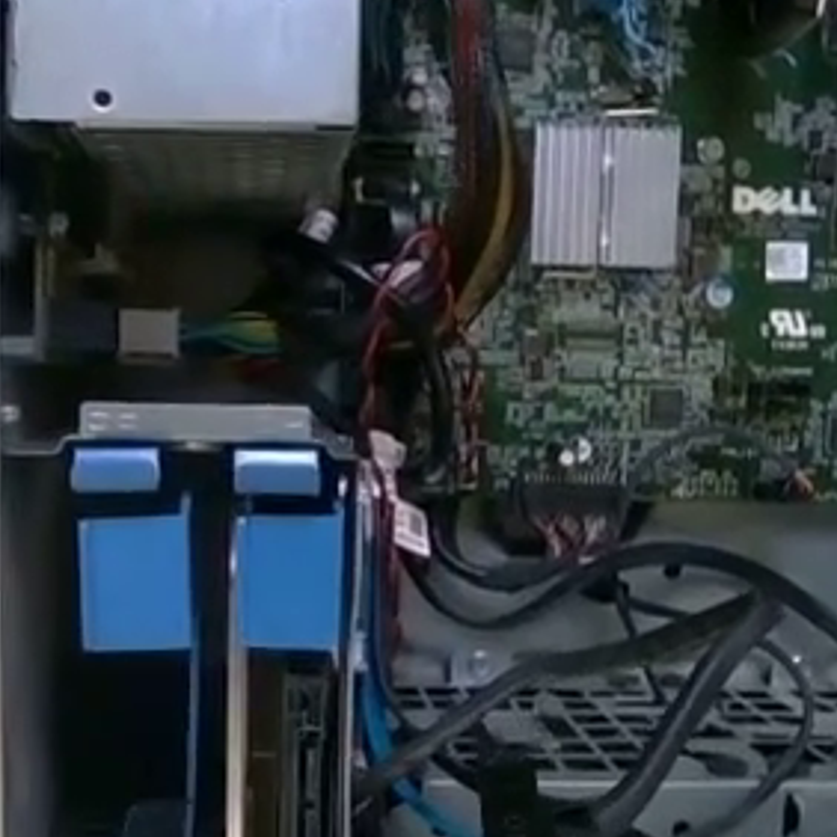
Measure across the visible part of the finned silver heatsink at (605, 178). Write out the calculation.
Real span ~ 4.2 cm
Edge pixels: (605, 123), (605, 268)
Span in the image = 268 - 123 = 145 px
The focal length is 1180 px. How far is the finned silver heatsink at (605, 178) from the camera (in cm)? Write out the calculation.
Depth = focal length * real span / span in the image = 1180 * 4.2 / 145 = 34.2 cm
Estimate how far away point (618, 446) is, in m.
0.361
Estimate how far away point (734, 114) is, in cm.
35.1
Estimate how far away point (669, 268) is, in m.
0.355
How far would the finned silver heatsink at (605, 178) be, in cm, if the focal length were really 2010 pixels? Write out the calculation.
Depth = focal length * real span / span in the image = 2010 * 4.2 / 145 = 58.2 cm
